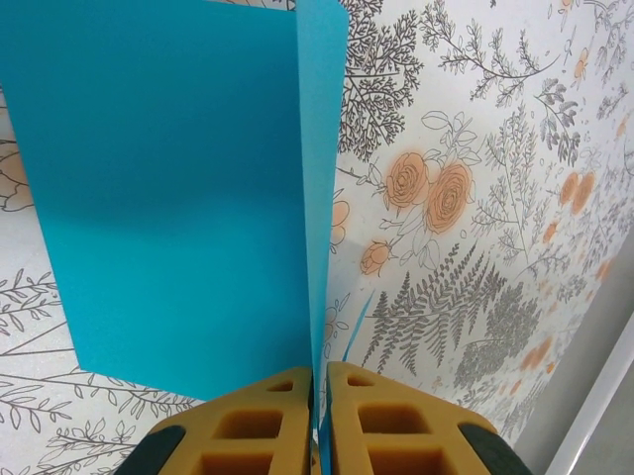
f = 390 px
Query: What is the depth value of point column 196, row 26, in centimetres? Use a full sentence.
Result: The z-distance from the camera to point column 196, row 26 is 8.2 centimetres.
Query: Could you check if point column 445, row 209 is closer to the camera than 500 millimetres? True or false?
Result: true
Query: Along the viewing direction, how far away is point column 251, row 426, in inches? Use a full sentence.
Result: The z-distance from the camera to point column 251, row 426 is 2.9 inches.
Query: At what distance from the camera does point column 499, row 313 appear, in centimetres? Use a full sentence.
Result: The camera sees point column 499, row 313 at a depth of 32.7 centimetres.
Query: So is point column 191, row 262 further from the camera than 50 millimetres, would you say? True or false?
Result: true
